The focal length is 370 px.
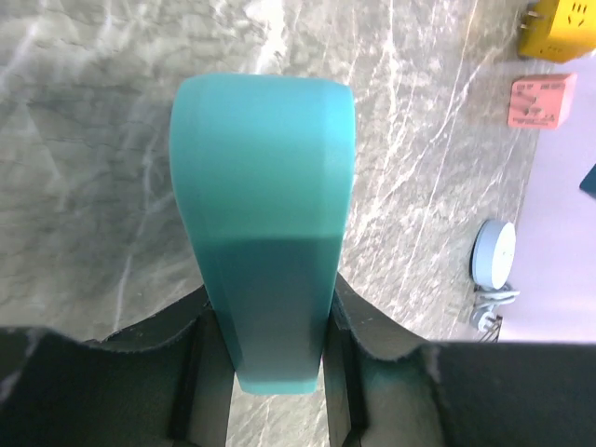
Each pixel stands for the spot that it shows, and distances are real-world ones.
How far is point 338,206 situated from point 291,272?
1.9 cm

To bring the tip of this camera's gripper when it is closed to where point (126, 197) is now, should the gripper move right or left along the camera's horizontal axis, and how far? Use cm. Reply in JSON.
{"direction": "left", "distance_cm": 6.8}

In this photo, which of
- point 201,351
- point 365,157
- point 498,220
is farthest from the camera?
point 498,220

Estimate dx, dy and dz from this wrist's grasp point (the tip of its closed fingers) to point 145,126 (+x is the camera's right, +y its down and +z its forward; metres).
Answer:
(-0.059, -0.061, 0.007)

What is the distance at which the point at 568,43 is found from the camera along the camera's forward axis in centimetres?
41.7

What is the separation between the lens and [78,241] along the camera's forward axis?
0.15 m

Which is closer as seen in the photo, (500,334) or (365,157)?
(365,157)

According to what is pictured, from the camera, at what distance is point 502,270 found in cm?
53.0

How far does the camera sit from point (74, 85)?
13.5cm

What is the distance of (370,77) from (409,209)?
0.461 ft

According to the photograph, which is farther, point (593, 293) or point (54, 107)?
point (593, 293)

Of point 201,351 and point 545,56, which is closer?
point 201,351

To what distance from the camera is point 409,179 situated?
336 mm

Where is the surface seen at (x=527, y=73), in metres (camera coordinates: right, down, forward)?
(0.325, -0.215, 0.507)

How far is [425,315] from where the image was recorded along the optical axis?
45.0 cm

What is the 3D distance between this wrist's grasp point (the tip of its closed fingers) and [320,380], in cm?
19.6

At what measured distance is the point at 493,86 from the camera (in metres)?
0.43

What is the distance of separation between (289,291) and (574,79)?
0.56 meters

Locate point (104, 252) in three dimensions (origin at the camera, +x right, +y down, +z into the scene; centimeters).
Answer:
(-8.3, 1.2, 15.7)

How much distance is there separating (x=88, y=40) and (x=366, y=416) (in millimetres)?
153

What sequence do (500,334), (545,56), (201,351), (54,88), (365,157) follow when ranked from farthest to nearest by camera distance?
(500,334)
(545,56)
(365,157)
(54,88)
(201,351)

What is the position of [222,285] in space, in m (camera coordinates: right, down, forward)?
(-0.016, 0.013, 0.077)

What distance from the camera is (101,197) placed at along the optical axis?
0.495 ft

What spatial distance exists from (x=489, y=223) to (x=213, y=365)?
0.53 meters

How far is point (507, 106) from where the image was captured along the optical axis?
1.572 ft

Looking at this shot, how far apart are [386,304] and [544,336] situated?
1.873 feet

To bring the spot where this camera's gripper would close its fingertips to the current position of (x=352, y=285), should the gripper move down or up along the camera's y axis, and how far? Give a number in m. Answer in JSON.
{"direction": "down", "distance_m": 0.033}
